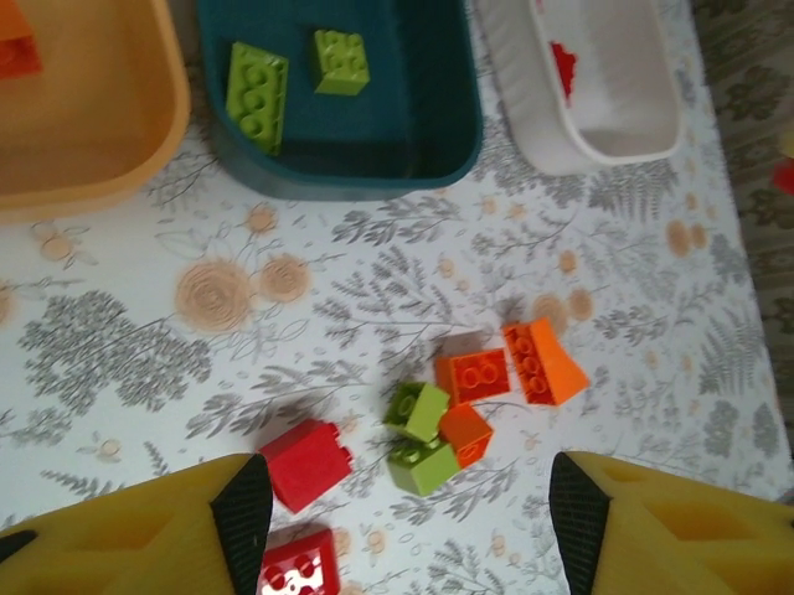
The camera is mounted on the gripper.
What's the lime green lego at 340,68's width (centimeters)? 3.4 cm
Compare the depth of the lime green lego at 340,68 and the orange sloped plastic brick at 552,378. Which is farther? the orange sloped plastic brick
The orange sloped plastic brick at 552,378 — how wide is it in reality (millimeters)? 39 mm
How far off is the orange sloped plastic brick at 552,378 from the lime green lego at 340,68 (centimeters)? 25.4 cm
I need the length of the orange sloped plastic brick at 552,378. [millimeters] 62 mm
